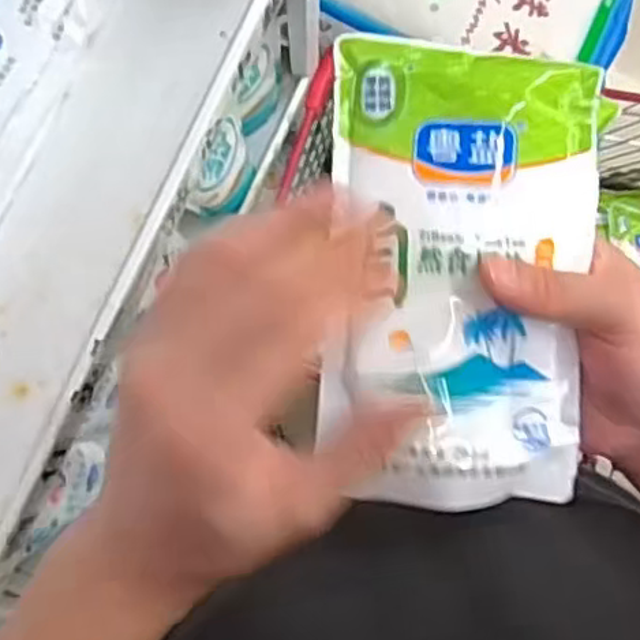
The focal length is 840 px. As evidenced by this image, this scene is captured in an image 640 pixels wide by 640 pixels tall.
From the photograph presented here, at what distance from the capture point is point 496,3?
963 millimetres

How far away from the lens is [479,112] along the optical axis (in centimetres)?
33.6

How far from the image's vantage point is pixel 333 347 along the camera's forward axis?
360mm

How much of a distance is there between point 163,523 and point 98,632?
0.069m

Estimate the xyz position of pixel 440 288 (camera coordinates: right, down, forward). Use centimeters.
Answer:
(5.0, -1.4, 34.3)

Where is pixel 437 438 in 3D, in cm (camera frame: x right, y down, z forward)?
(4.9, 4.7, 34.4)

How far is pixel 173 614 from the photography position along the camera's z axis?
1.081ft

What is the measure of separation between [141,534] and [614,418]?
0.203m

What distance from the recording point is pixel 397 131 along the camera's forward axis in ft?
1.126

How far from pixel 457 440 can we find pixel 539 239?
0.089 m

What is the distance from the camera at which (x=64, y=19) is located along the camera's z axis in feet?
1.652

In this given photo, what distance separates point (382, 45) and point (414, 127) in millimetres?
40

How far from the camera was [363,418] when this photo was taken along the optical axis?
33.3 centimetres

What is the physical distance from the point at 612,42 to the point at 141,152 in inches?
29.55

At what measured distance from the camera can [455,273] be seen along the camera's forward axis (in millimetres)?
341

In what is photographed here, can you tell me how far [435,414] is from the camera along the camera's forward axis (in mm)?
346

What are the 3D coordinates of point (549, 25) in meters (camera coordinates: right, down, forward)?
(0.282, -0.361, 0.979)
